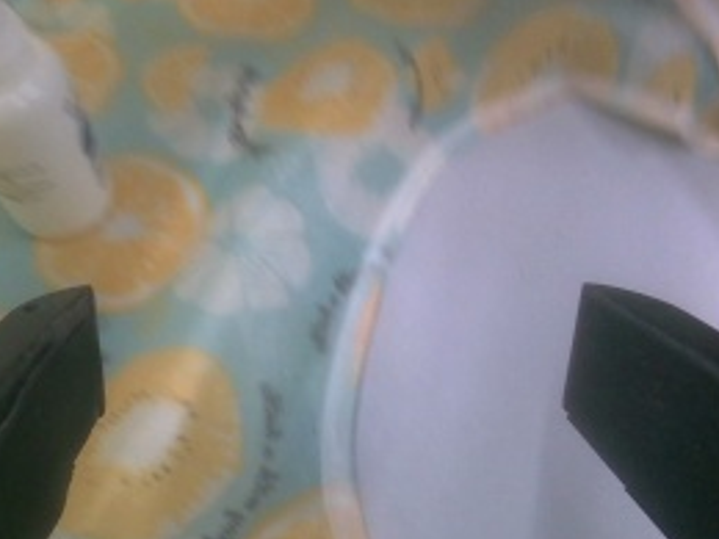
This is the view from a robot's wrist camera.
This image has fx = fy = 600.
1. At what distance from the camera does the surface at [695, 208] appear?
about 19.5 cm
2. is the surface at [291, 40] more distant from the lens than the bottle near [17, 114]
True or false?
true
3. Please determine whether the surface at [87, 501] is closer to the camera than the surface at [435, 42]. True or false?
true
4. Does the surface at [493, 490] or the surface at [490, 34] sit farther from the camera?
the surface at [490, 34]
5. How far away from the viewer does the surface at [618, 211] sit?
about 19.2 cm
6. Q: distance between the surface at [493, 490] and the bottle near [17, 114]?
about 14.2 cm
